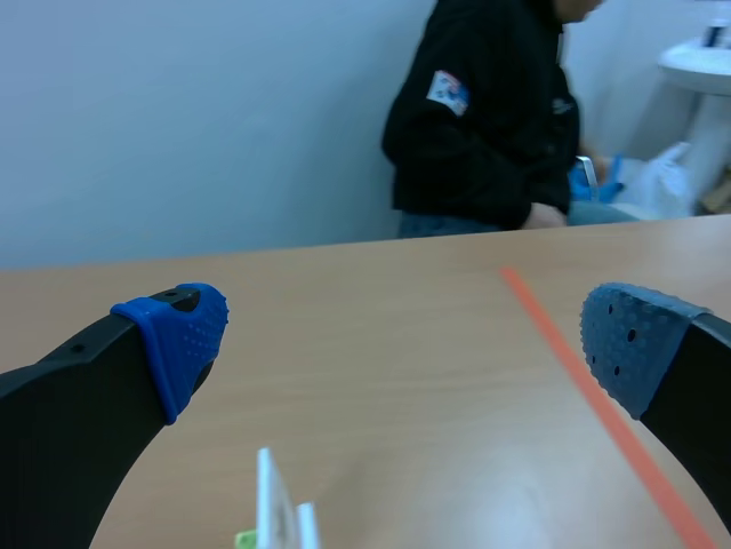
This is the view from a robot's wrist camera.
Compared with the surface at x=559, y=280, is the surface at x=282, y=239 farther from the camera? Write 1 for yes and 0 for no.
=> 1
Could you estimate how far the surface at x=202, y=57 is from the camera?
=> roughly 0.675 meters
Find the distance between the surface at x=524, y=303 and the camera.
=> roughly 0.503 meters
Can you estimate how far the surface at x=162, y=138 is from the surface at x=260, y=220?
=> roughly 0.220 meters
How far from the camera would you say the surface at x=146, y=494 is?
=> roughly 0.329 meters
